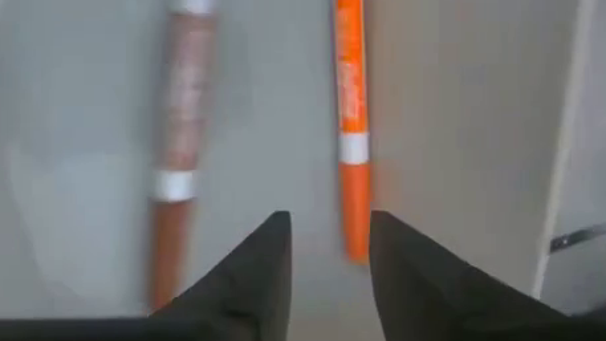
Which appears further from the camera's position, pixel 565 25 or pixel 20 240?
pixel 20 240

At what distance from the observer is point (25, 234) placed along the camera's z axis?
0.446 feet

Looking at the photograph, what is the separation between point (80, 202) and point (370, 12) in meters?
0.118

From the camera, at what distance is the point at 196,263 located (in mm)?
161

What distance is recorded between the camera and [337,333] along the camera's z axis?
18.4cm

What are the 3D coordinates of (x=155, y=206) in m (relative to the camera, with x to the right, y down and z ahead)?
(-0.051, 0.012, 0.148)

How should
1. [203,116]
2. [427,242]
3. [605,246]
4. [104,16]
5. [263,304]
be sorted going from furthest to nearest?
[605,246] → [203,116] → [104,16] → [427,242] → [263,304]

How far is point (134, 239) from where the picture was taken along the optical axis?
0.488 feet

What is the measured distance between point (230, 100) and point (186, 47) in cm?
2.3

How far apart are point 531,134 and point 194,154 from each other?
0.335 ft

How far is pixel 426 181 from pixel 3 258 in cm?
14.1

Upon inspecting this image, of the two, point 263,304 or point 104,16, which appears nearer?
point 263,304

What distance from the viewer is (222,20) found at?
0.444 feet

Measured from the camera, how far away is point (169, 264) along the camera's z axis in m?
0.154

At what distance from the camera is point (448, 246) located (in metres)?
0.148

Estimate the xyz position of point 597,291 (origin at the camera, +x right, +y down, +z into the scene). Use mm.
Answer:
(1483, 606, 2213)

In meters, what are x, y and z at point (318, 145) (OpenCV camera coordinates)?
(0.006, -0.010, 0.166)

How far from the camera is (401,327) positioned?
83 millimetres

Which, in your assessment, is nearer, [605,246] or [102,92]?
[102,92]

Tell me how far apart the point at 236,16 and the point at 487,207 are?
98mm

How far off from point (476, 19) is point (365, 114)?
2.20 inches

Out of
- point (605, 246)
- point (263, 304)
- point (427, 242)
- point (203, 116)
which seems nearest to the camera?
point (263, 304)

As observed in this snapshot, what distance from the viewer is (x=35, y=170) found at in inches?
5.07
